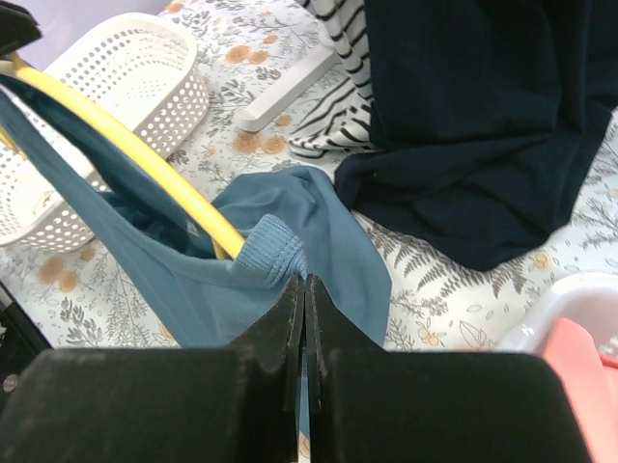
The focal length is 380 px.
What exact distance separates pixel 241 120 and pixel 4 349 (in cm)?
39.7

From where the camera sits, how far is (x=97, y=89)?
58.8 centimetres

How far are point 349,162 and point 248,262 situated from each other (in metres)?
0.243

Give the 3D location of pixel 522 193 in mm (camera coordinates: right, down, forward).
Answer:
(185, -37, 325)

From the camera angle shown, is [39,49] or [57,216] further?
[39,49]

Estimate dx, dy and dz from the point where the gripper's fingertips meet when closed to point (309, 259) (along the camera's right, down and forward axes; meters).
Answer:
(0.001, 0.004, 0.221)

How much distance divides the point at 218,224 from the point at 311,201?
9.57 inches

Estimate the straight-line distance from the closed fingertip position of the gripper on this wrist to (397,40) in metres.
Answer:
0.214

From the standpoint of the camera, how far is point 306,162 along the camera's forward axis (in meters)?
0.453

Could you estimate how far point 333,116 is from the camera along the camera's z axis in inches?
18.44

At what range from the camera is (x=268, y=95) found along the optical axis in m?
0.491

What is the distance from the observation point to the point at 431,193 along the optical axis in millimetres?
354

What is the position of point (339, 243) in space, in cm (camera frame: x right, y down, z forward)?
(2.8, 0.7, 35.9)

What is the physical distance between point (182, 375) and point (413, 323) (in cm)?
33.4

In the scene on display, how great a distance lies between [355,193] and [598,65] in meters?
0.243

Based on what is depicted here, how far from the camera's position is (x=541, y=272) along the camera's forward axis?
13.07 inches

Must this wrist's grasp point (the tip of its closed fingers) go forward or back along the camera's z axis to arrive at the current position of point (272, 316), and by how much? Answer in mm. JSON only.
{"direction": "back", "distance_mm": 50}

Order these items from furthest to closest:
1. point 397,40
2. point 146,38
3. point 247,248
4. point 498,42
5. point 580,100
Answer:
point 146,38 > point 580,100 > point 498,42 > point 397,40 > point 247,248

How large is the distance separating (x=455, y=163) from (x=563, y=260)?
0.129 m

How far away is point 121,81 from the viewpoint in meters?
0.602

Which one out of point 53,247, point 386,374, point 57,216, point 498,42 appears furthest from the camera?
point 53,247

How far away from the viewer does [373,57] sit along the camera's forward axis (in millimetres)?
305

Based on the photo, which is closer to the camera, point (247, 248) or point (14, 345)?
point (247, 248)

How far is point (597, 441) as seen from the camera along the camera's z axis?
197 mm

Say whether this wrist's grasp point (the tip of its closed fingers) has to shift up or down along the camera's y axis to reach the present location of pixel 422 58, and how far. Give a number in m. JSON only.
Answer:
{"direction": "up", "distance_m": 0.153}

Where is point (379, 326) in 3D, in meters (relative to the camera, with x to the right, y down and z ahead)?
(0.060, 0.077, 0.323)

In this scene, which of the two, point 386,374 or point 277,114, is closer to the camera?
point 386,374
